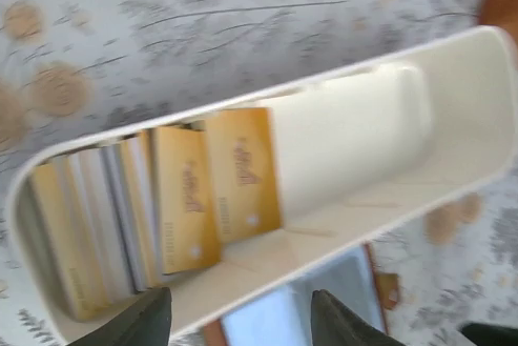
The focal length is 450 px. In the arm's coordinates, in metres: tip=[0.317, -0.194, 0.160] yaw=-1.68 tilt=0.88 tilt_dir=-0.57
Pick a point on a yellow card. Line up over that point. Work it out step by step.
Yellow card: pixel (237, 128)
Spot straight below the gripper: (140, 250)
Gap right in the picture ≈ 0.070 m
Gap up in the picture ≈ 0.074 m
Picture right, in the arm's axes = (cos(yaw), sin(yaw)) = (cos(-1.68), sin(-1.68)) = (-0.109, -0.994)
Picture up, in the arm's axes = (-sin(yaw), cos(yaw)) = (0.994, -0.109)
Move = gap right · picture right + gap up · picture up = 0.070 · (-0.109, -0.994) + 0.074 · (0.994, -0.109) = (0.066, -0.078) m
New position = tip + move = (0.317, -0.194) + (0.066, -0.078) = (0.383, -0.272) m
Distance to move = √(0.066² + (-0.078)²) = 0.102 m
Already lined up (within 0.02 m)? 0.102 ≥ 0.02, so no
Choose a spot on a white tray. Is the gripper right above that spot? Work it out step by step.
White tray: pixel (395, 126)
Spot straight below the gripper: (140, 250)
Gap right in the picture ≈ 0.218 m
Gap up in the picture ≈ 0.086 m
Picture right, in the arm's axes = (cos(yaw), sin(yaw)) = (cos(-1.68), sin(-1.68)) = (-0.109, -0.994)
Picture up, in the arm's axes = (-sin(yaw), cos(yaw)) = (0.994, -0.109)
Move = gap right · picture right + gap up · picture up = 0.218 · (-0.109, -0.994) + 0.086 · (0.994, -0.109) = (0.062, -0.226) m
New position = tip + move = (0.317, -0.194) + (0.062, -0.226) = (0.379, -0.420) m
Distance to move = √(0.062² + (-0.226)²) = 0.234 m
Lined up (within 0.02 m)? 0.234 ≥ 0.02, so no
